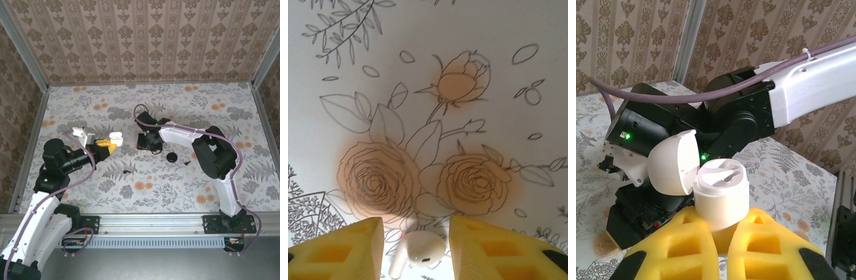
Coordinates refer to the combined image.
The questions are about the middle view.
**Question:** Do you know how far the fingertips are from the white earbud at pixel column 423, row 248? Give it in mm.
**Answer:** about 11 mm

